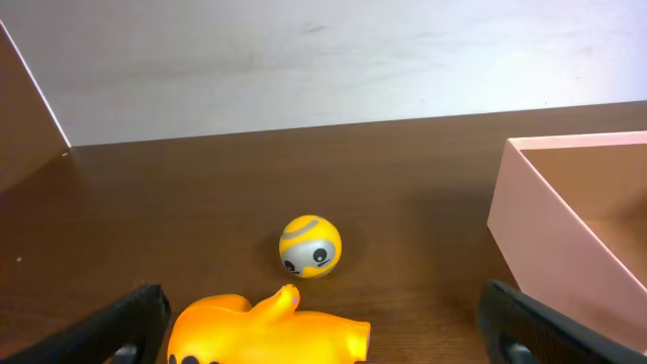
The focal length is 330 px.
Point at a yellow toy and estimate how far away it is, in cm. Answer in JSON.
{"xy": [225, 334], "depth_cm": 21.3}
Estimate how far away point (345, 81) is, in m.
0.580
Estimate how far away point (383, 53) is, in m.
0.553
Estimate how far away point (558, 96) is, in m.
0.582
